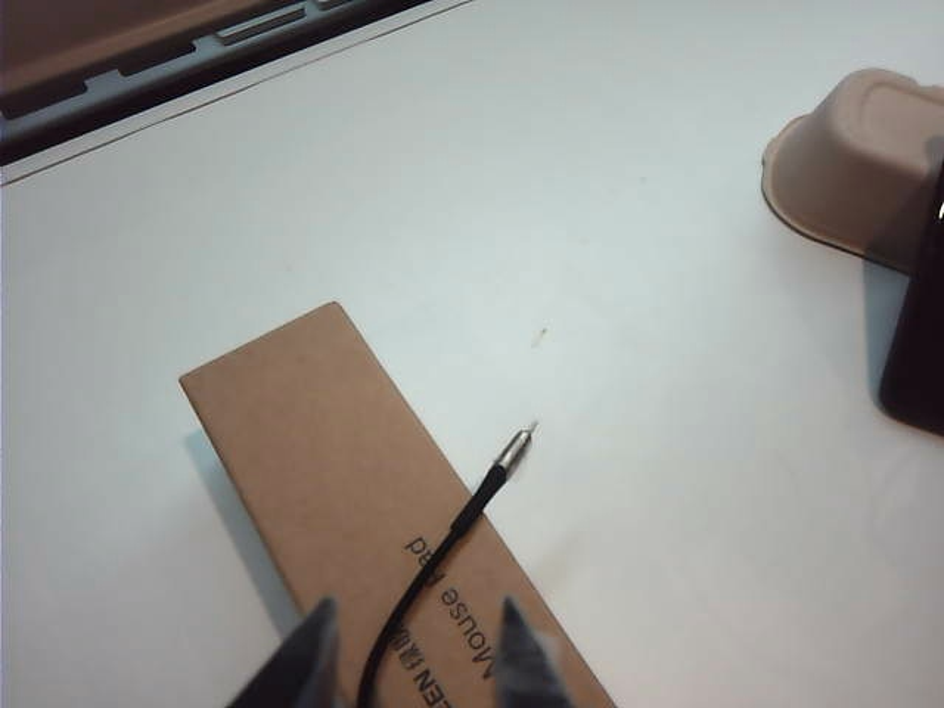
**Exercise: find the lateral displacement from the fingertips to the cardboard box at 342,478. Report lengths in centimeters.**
Left by 4.0 cm.

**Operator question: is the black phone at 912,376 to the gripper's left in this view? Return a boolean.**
False

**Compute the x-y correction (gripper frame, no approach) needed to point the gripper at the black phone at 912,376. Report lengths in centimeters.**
Right by 20.4 cm; down by 8.0 cm.

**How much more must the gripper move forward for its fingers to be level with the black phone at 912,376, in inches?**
8.0 in.

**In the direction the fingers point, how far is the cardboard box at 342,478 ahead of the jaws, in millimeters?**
115 mm.

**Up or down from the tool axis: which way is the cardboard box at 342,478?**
Down.

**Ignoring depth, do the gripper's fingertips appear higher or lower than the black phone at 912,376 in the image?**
Lower.

